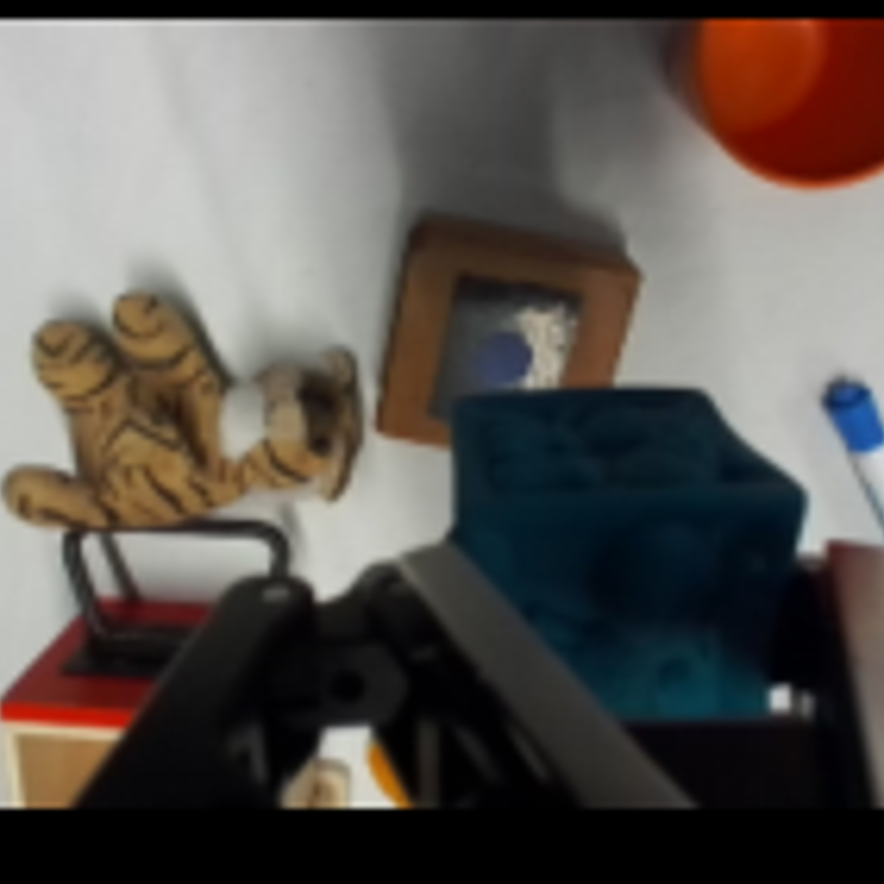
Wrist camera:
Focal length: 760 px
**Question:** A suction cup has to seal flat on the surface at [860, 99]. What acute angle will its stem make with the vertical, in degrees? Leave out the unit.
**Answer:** 78

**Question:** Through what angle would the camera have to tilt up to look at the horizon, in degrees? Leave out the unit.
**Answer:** 67

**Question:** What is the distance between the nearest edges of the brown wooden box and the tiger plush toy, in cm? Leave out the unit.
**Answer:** 0.8

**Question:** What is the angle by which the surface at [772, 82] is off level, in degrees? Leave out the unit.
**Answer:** 6

